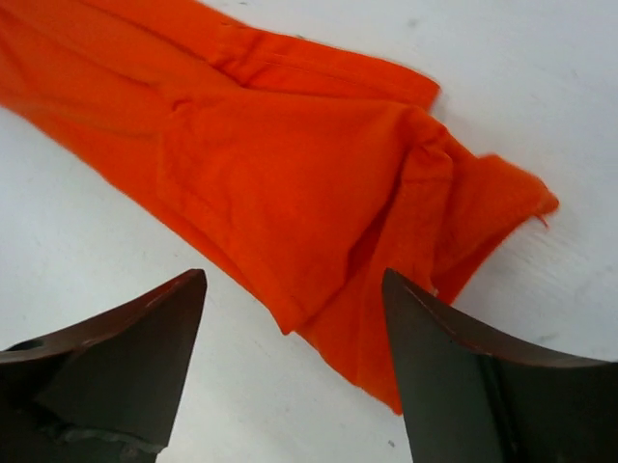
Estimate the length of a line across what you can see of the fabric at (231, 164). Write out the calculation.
Physical size ≈ 16.8 cm
Edge pixels: (179, 234), (322, 46)
Size in the image = sqrt((322 - 179)^2 + (234 - 46)^2) = 236 px
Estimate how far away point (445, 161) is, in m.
0.189
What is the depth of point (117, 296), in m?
0.322
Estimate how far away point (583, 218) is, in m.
0.192
